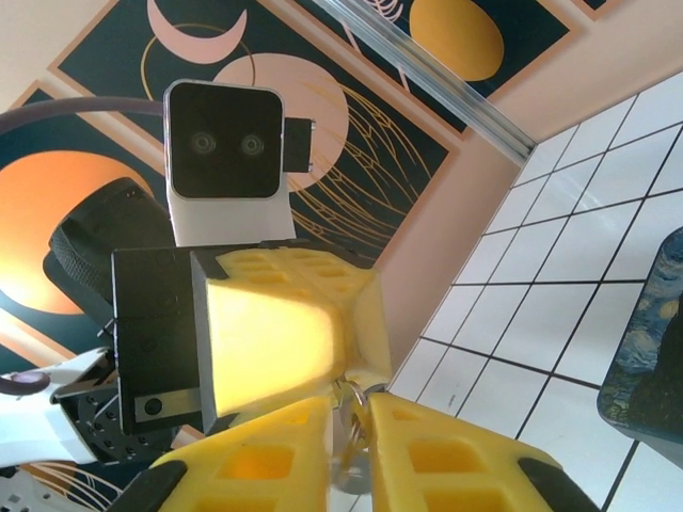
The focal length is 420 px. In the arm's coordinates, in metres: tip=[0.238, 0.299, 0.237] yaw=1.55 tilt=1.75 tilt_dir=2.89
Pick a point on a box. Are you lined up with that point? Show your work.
Box: pixel (651, 341)
Going straight down, the gripper lands at: (350, 415)
Gap right in the image ~ 0.072 m
Gap up in the image ~ 0.126 m
Image right, in the arm's axes = (cos(yaw), sin(yaw)) = (cos(1.55), sin(1.55)) = (0.021, 1.000)
Image up, in the arm's axes = (-sin(yaw), cos(yaw)) = (-1.000, 0.021)
Move = gap right * image right + gap up * image up = 0.072 * (0.021, 1.000) + 0.126 * (-1.000, 0.021) = (-0.124, 0.075) m
Target = tip + move = (0.238, 0.299) + (-0.124, 0.075) = (0.114, 0.374) m
Length of the move = sqrt((-0.124)**2 + 0.075**2) = 0.145 m
Lined up (within 0.02 m)? 0.145 >= 0.02, so no
